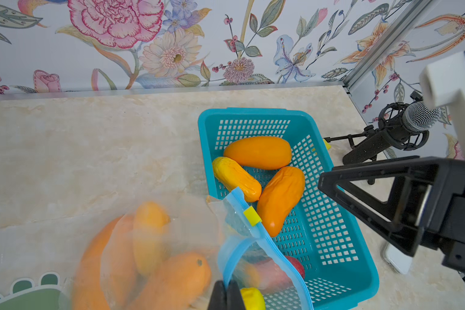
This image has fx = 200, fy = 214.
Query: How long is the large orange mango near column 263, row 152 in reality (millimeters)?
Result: About 143 mm
